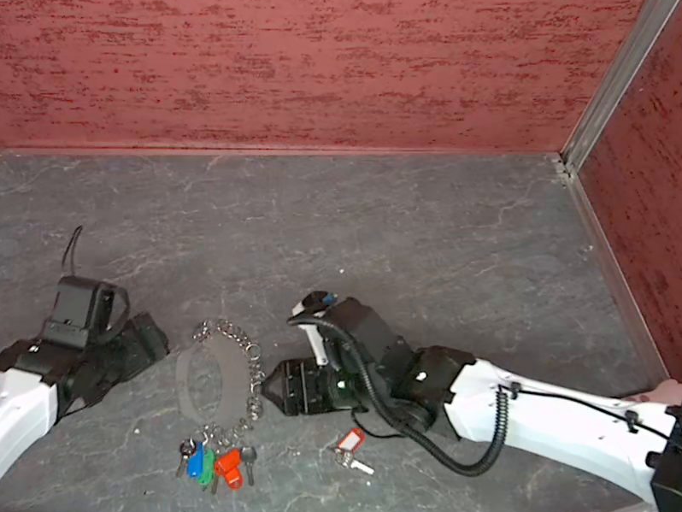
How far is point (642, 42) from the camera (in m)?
1.05
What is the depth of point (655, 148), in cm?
103.8
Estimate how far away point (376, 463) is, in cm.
85.5
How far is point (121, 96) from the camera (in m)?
1.16
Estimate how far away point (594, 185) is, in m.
1.23
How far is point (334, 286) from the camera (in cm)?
104.2
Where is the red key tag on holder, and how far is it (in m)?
(228, 465), 0.854 m
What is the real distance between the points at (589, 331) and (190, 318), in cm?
64.7
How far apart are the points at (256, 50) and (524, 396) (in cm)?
73.3
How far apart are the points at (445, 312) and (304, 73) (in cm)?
48.5
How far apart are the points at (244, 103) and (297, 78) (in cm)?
11.6
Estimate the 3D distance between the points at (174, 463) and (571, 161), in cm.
97.3
